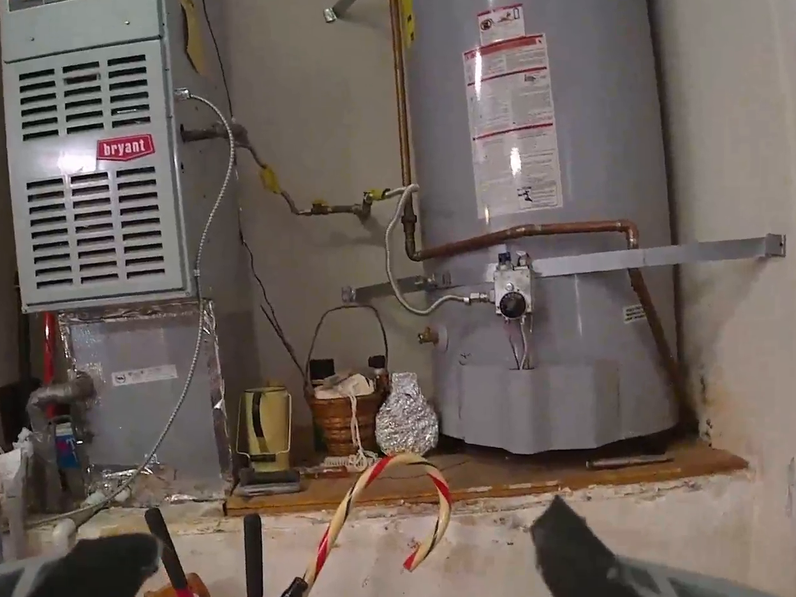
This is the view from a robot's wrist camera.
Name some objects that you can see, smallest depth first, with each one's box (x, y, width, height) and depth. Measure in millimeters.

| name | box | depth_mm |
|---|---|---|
| wicker basket | [309, 373, 81, 84] | 1544 |
| silver foil object | [376, 372, 63, 83] | 1578 |

